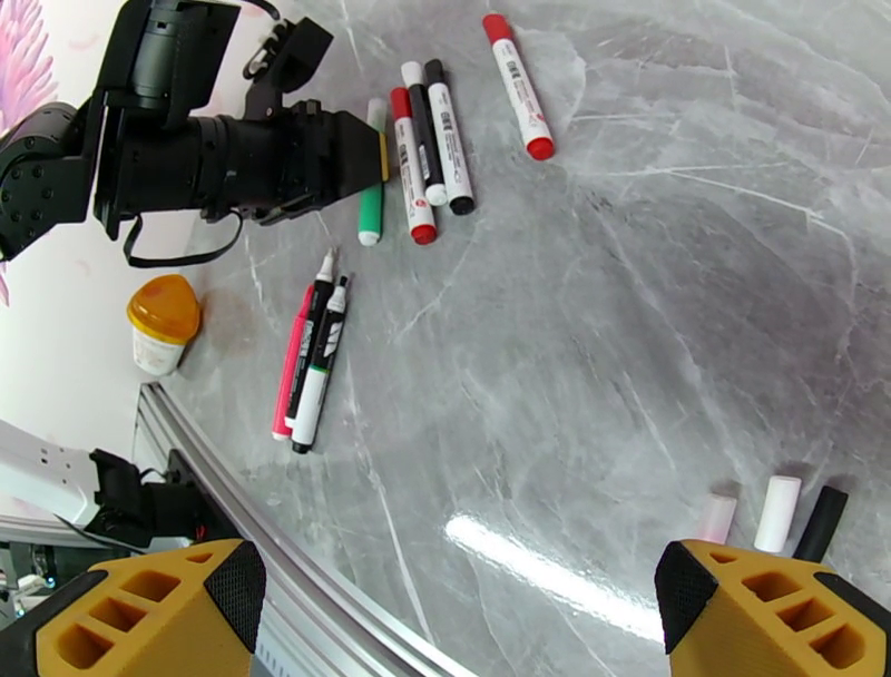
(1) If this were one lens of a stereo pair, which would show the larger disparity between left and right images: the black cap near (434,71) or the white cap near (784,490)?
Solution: the white cap
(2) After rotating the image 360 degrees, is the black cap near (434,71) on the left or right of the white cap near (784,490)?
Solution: left
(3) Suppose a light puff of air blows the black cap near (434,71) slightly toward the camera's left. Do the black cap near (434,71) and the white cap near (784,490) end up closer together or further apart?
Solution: further apart
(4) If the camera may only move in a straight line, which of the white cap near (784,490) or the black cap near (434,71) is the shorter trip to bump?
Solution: the white cap
